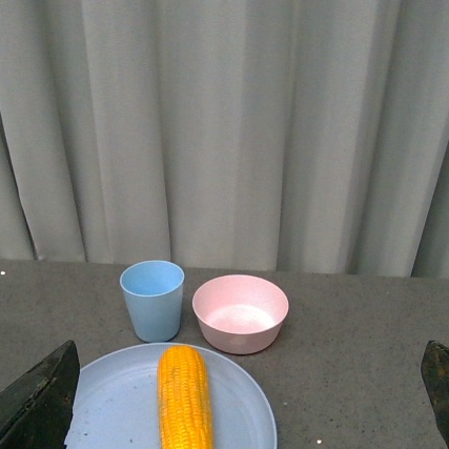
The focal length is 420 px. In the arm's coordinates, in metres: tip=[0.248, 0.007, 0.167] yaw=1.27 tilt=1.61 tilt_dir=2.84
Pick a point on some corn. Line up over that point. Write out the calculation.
Corn: at (187, 420)
Where the gripper would land: below the image
Error right in the image ≈ -0.032 m
Error up in the image ≈ 0.185 m
Image right, in the arm's axes = (cos(yaw), sin(yaw)) = (cos(1.27), sin(1.27)) = (0.296, 0.955)
Image up, in the arm's axes = (-sin(yaw), cos(yaw)) = (-0.955, 0.296)
Move = error right × image right + error up × image up = -0.032 × (0.296, 0.955) + 0.185 × (-0.955, 0.296) = (-0.186, 0.024) m
New position = tip + move = (0.248, 0.007) + (-0.186, 0.024) = (0.062, 0.031) m
Length of the move = √((-0.186)² + 0.024²) = 0.188 m
Already lined up (within 0.02 m)? 0.188 ≥ 0.02, so no
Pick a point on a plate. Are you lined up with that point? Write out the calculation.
Plate: at (118, 443)
Where the gripper would land: below the image
Error right in the image ≈ -0.102 m
Error up in the image ≈ 0.195 m
Image right, in the arm's axes = (cos(yaw), sin(yaw)) = (cos(1.27), sin(1.27)) = (0.296, 0.955)
Image up, in the arm's axes = (-sin(yaw), cos(yaw)) = (-0.955, 0.296)
Move = error right × image right + error up × image up = -0.102 × (0.296, 0.955) + 0.195 × (-0.955, 0.296) = (-0.216, -0.040) m
New position = tip + move = (0.248, 0.007) + (-0.216, -0.040) = (0.032, -0.033) m
Length of the move = √((-0.216)² + (-0.040)²) = 0.220 m
Lined up (within 0.02 m)? 0.220 ≥ 0.02, so no
